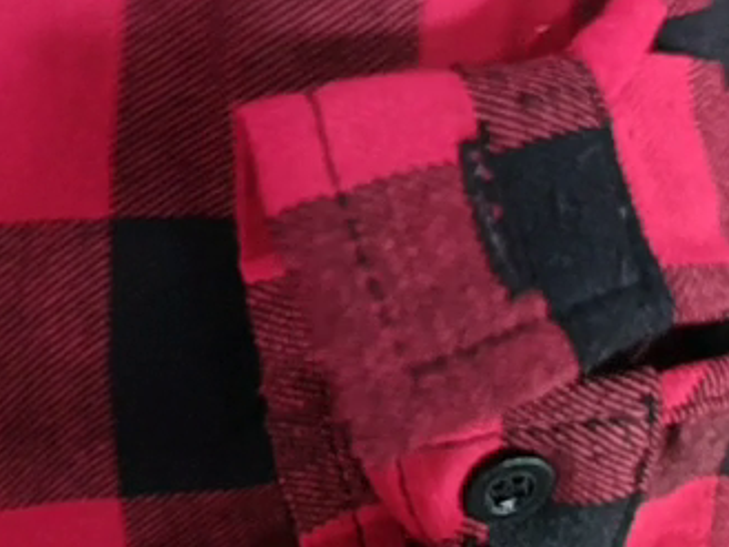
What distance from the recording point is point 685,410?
0.296 feet

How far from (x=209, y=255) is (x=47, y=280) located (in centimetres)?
2.1

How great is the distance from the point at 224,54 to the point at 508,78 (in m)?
0.036

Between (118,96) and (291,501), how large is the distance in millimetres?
57

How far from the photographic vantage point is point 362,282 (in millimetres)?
72

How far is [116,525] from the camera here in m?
0.098

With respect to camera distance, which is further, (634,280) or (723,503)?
(723,503)

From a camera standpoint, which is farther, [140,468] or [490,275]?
[140,468]

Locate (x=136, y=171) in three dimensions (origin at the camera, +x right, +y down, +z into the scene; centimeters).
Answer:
(-2.9, -1.2, 9.2)

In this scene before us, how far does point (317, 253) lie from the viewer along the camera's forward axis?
72 mm

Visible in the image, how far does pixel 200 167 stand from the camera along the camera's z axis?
95 millimetres

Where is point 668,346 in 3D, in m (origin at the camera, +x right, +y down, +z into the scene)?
(0.039, 0.010, 0.091)

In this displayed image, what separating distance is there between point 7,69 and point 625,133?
0.074 m

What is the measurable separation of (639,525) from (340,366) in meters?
0.060

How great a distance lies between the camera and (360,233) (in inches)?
2.85

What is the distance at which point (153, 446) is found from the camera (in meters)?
0.099

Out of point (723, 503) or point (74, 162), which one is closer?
point (74, 162)

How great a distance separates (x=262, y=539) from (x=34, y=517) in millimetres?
33

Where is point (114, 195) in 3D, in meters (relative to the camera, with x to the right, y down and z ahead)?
(-0.032, -0.009, 0.091)

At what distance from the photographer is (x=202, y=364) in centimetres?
10.0

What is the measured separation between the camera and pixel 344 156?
73mm
